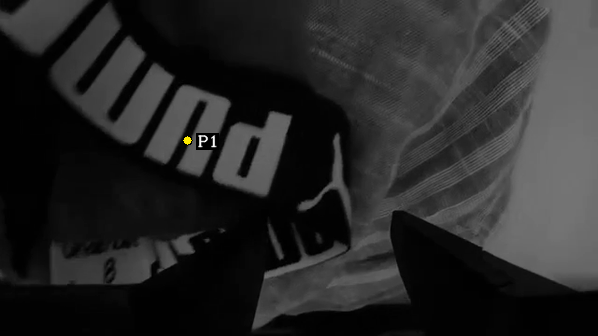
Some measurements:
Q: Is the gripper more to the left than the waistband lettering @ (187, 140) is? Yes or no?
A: no
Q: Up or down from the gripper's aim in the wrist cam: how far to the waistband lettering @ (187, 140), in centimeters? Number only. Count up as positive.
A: 3.2
